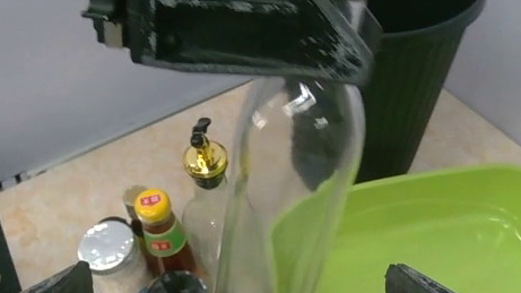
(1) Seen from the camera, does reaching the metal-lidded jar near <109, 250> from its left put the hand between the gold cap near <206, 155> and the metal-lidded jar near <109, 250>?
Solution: No
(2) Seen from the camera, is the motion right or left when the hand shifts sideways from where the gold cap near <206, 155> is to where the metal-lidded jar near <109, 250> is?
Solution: Left
